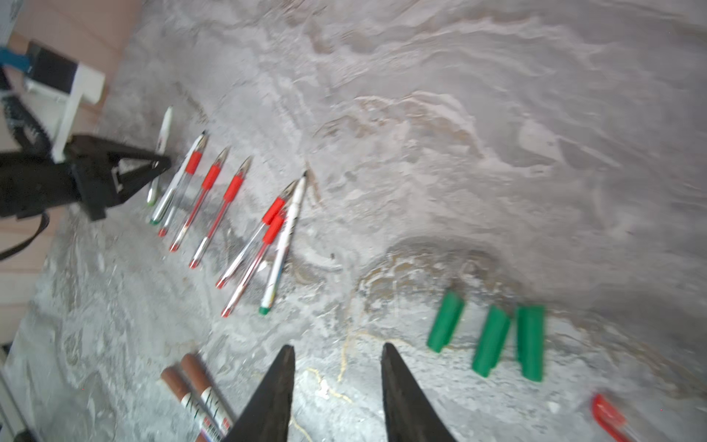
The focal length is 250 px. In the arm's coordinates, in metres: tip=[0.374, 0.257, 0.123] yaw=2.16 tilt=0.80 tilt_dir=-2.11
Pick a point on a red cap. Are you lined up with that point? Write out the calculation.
Red cap: at (608, 415)
Spot straight below the gripper: (397, 321)
Gap right in the picture: about 0.116 m
Gap up in the picture: about -0.039 m
Picture right, in the arm's axes = (cos(yaw), sin(yaw)) = (cos(2.16), sin(2.16)) = (-0.556, 0.831)
Picture up, in the arm's axes = (-sin(yaw), cos(yaw)) = (-0.831, -0.556)
Move = gap right * picture right + gap up * picture up = 0.116 * (-0.556, 0.831) + (-0.039) * (-0.831, -0.556) = (-0.032, 0.118) m
Goal = tip + move = (0.374, 0.257) + (-0.032, 0.118) = (0.342, 0.375) m
Distance to move = sqrt((-0.032)^2 + 0.118^2) = 0.122 m
Lined up (within 0.02 m)? 0.122 >= 0.02, so no
